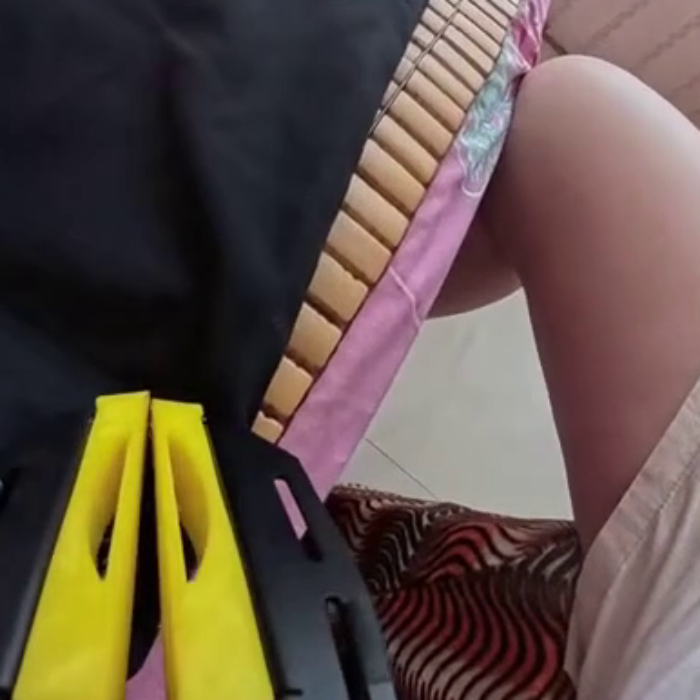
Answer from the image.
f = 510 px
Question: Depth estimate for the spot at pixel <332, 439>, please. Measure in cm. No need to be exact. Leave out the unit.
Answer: 24

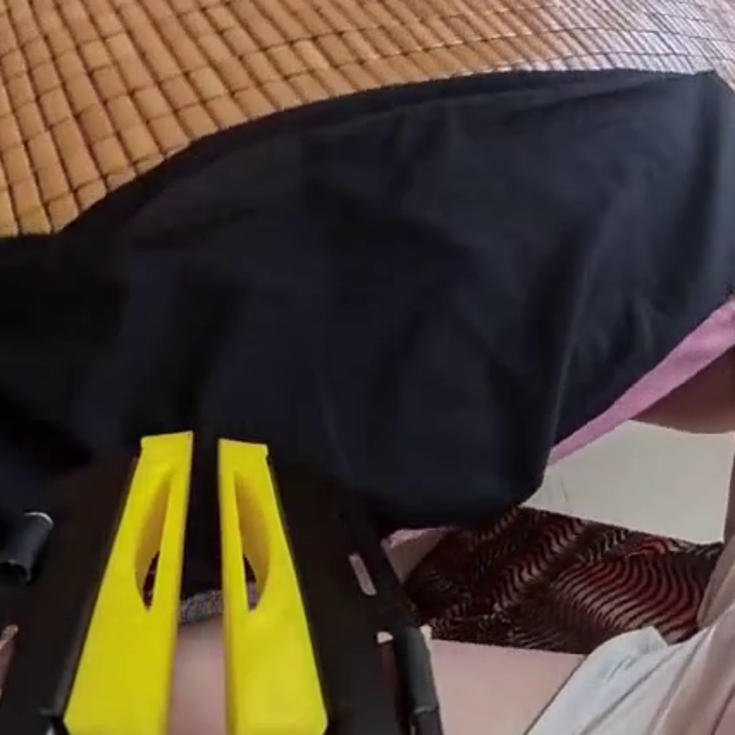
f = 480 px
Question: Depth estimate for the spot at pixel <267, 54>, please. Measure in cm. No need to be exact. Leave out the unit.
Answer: 39

